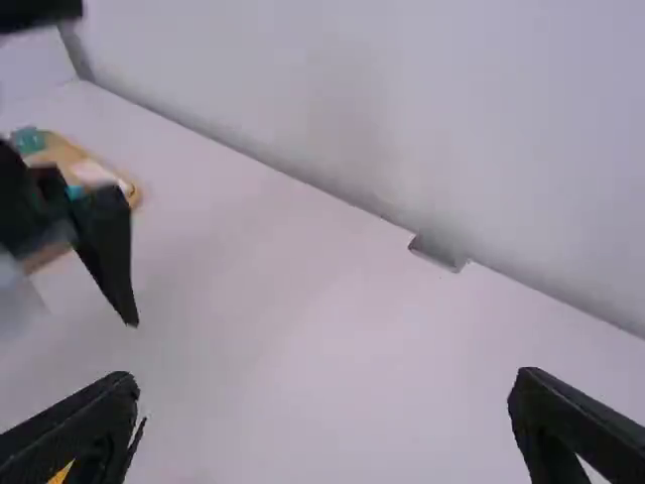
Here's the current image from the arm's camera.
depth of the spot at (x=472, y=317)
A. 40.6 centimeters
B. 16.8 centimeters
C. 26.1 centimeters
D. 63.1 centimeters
A

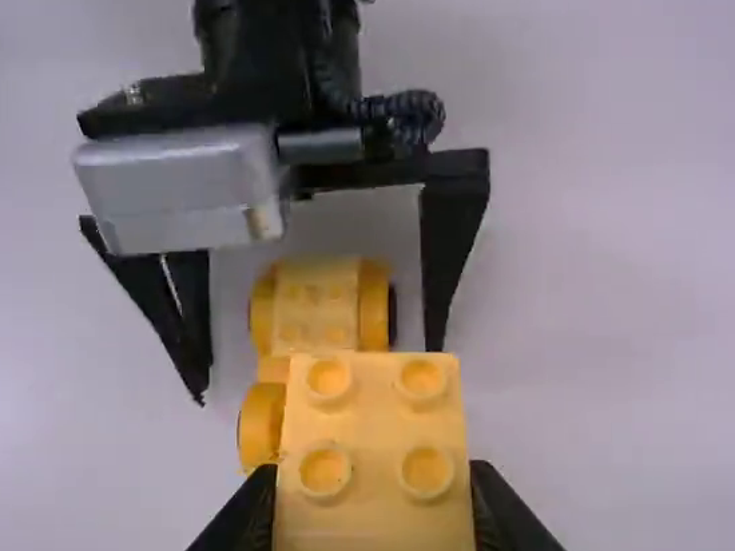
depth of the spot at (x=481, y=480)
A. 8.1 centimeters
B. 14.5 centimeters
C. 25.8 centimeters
A

